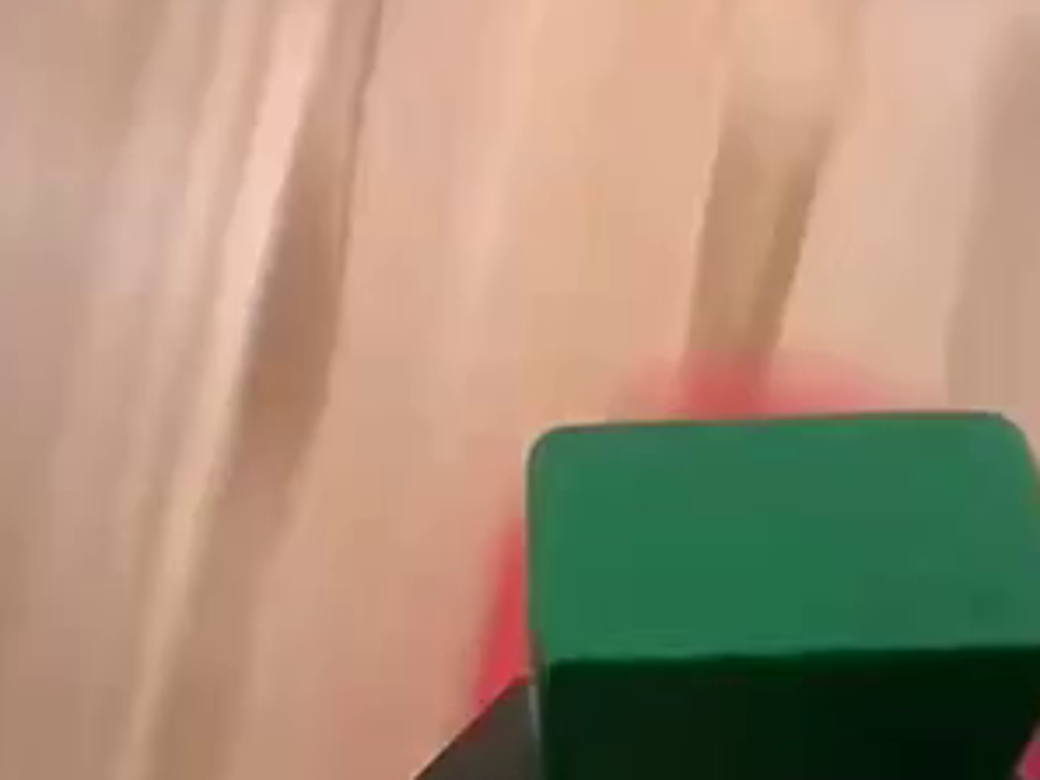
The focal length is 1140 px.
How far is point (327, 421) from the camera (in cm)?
22.4
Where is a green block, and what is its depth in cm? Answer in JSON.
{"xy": [807, 606], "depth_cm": 5.5}
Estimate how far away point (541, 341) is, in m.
0.25
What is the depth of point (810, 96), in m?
0.29
